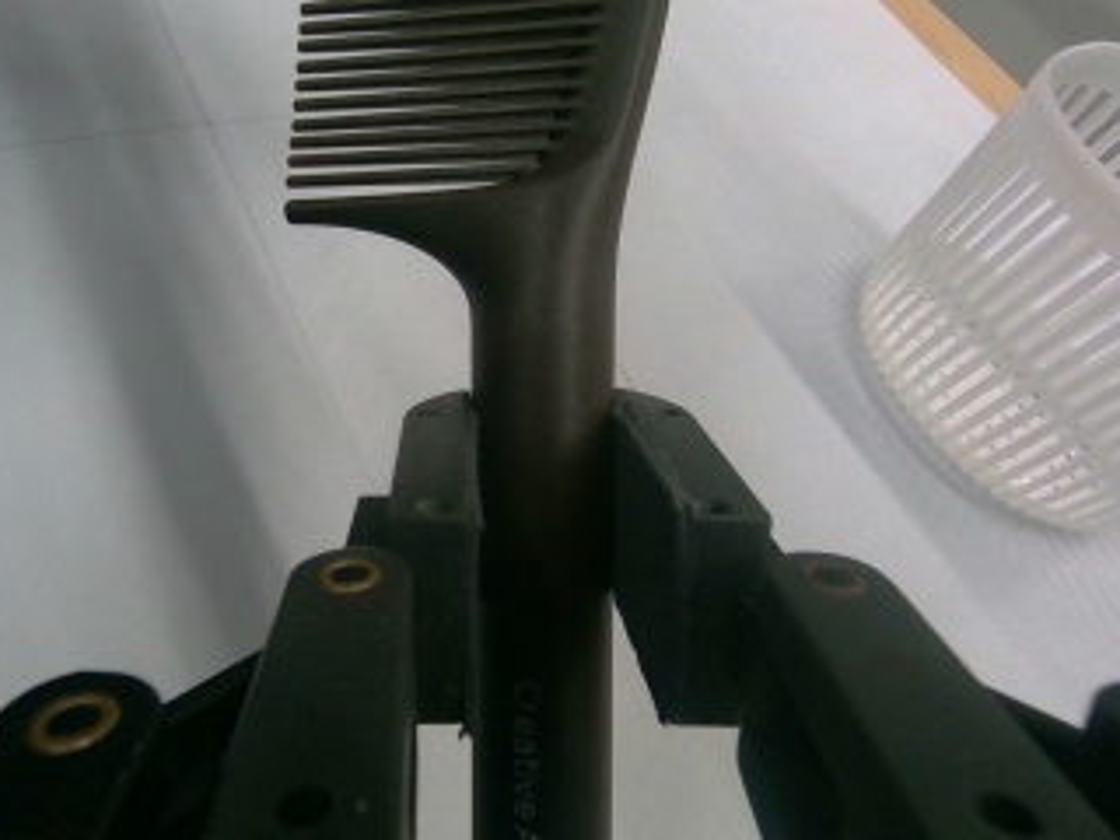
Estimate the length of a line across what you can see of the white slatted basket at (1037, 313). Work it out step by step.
Physical span ≈ 13.4 cm
Edges: (1037, 75), (1037, 516)
Apparent span = 516 - 75 = 441 px
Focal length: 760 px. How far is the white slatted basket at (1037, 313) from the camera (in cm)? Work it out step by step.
Distance from the camera = focal length · physical span / apparent span = 760 · 13.4 / 441 = 23.1 cm
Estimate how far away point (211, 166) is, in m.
0.247
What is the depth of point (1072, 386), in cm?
21.5
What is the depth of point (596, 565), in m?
0.090
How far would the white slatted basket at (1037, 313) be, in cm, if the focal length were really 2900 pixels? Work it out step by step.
Distance from the camera = focal length · physical span / apparent span = 2900 · 13.4 / 441 = 88.1 cm
